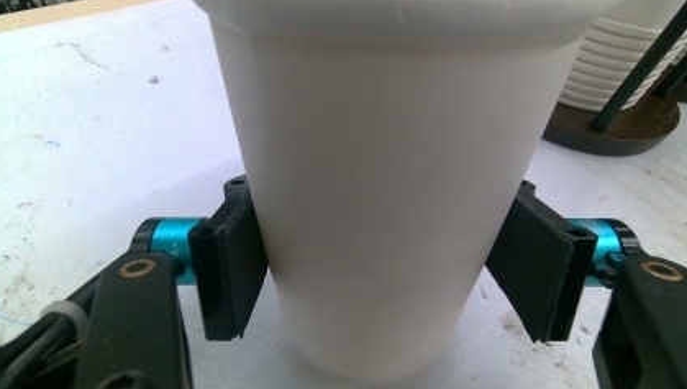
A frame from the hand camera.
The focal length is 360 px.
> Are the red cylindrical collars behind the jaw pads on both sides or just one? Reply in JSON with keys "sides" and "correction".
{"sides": "both", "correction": "the collars are teal blue, not red"}
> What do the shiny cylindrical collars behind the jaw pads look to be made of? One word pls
Metal
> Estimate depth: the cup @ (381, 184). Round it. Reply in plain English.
Depth: 5 cm.
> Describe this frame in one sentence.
A white cup sits between two black gripper pads over a marked, pale work surface, with stacked white cups in a dark holder at the upper right.
